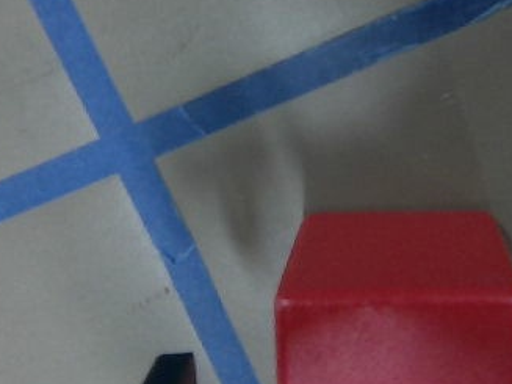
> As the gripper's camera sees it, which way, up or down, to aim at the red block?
up
